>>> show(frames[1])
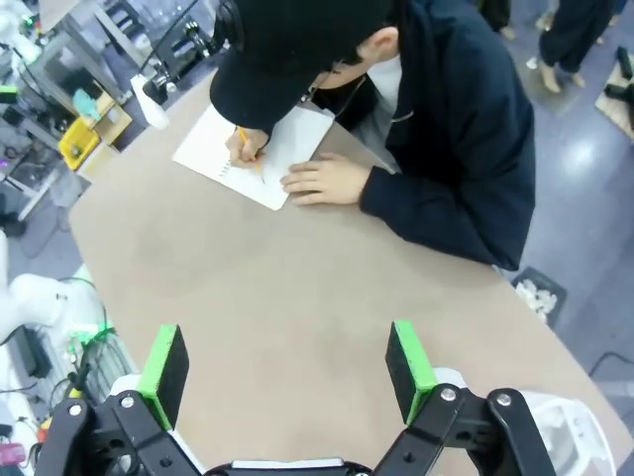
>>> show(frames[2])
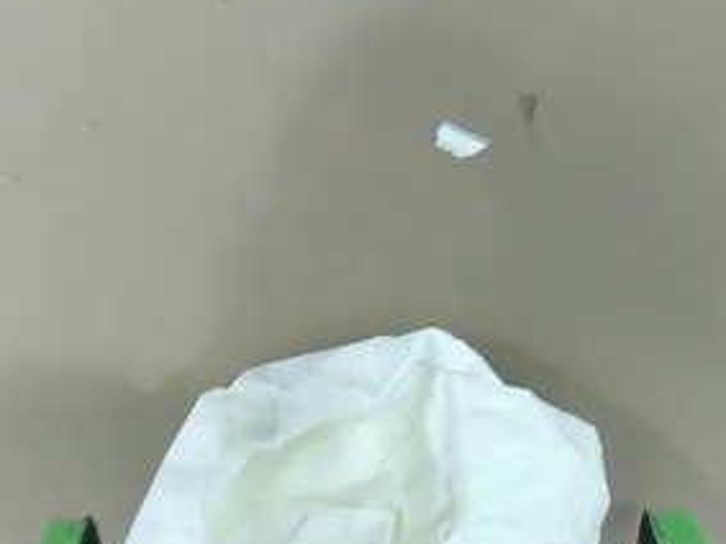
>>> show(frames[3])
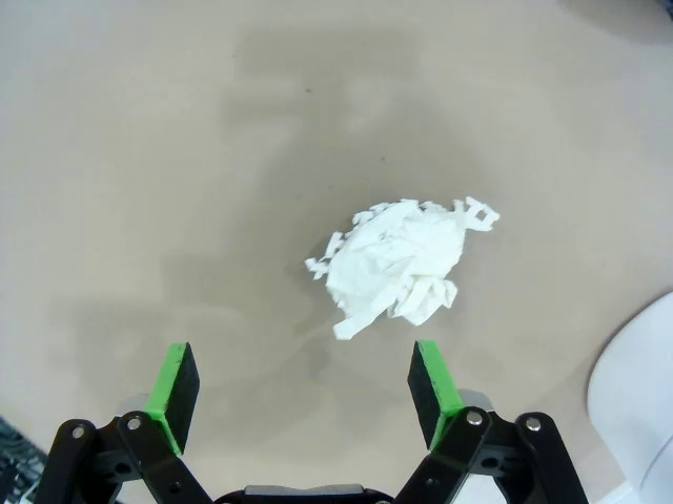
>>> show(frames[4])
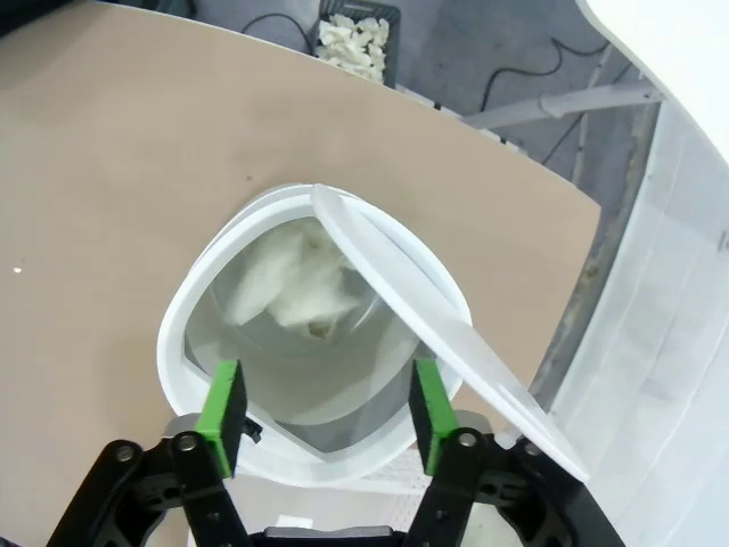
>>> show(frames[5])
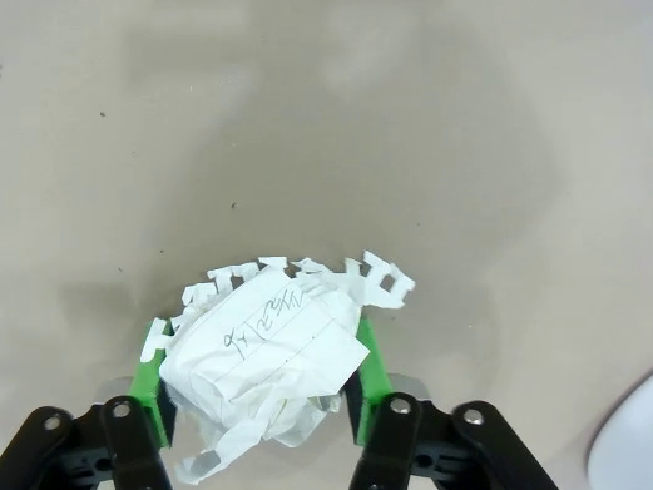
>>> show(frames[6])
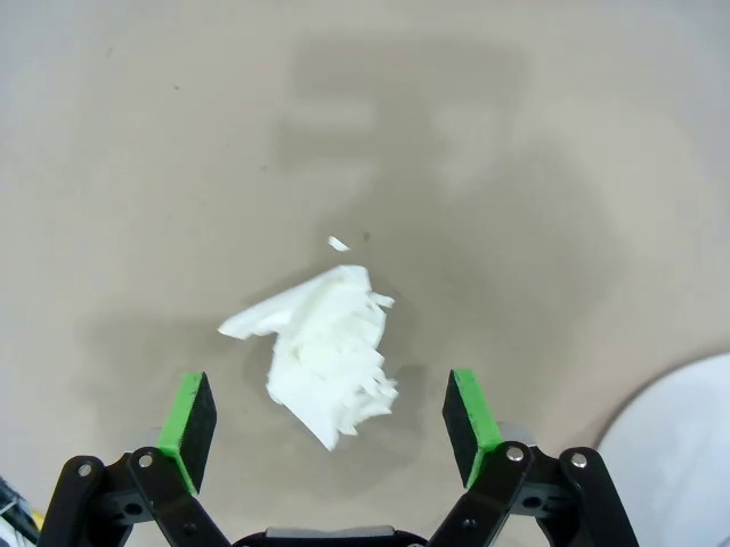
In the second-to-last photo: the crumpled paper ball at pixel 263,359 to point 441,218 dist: 66 mm
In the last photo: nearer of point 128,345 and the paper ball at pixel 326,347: the paper ball at pixel 326,347
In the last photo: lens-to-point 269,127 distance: 133 mm
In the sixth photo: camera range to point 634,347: 158 mm
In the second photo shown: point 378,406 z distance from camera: 122 mm
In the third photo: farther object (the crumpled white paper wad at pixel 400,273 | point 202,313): point 202,313
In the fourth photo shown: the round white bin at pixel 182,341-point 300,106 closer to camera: the round white bin at pixel 182,341
